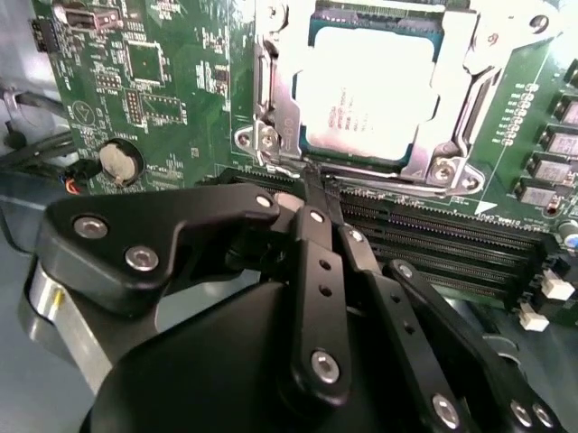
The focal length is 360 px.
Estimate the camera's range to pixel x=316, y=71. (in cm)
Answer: That's 12.5 centimetres.
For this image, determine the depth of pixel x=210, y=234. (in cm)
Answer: Approximately 9.6 centimetres.
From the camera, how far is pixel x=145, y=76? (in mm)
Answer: It's 153 millimetres away.
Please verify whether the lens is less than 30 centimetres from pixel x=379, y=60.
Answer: Yes.
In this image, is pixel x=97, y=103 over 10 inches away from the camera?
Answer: No.
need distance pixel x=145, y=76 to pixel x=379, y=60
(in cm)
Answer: They're about 9.8 centimetres apart.
